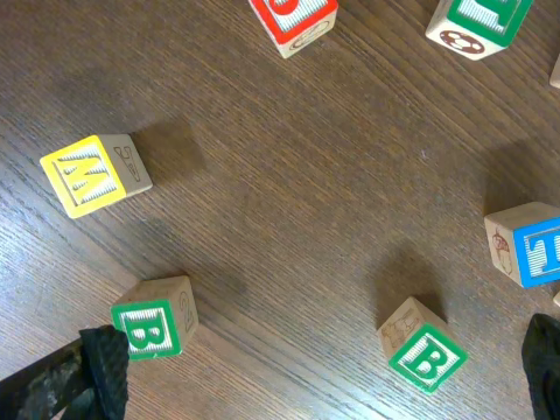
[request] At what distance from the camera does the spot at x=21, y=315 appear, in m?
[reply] About 0.230 m.
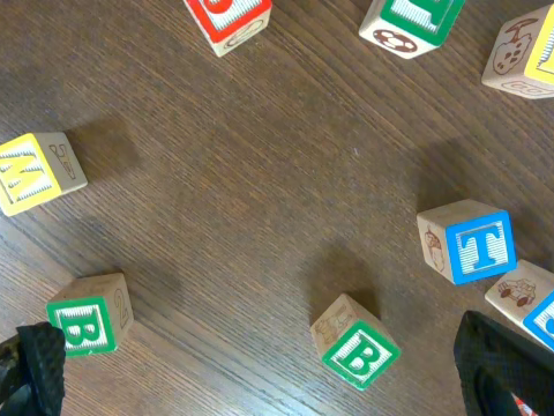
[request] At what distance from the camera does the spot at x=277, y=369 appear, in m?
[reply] About 0.224 m.
